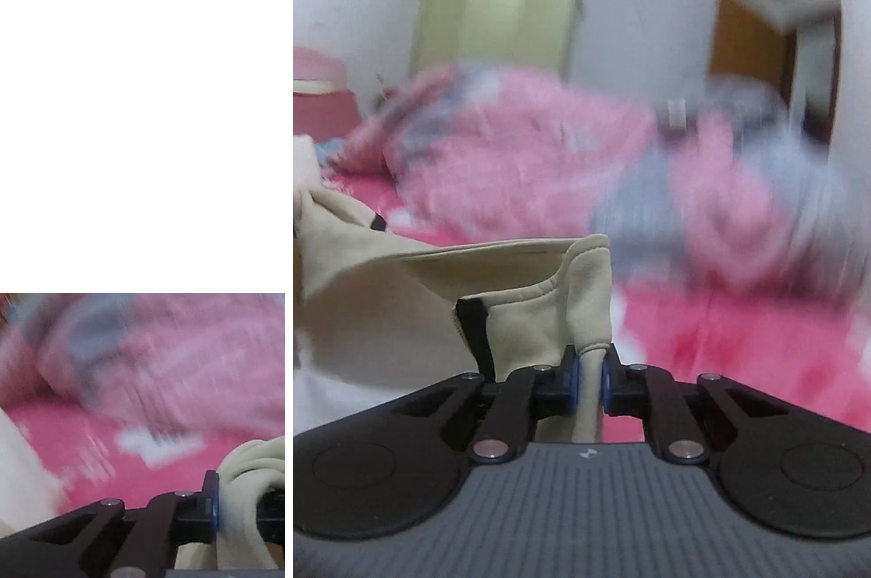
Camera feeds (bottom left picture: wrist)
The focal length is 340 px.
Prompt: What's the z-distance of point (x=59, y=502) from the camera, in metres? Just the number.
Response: 0.442

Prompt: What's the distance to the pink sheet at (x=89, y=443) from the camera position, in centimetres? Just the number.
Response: 62.7

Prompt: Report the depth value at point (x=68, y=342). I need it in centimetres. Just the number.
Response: 75.0

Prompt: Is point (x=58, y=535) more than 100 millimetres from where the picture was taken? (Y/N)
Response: N

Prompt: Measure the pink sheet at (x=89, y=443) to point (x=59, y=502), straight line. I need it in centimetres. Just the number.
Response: 20.0

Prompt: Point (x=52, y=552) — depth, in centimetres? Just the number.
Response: 7.3

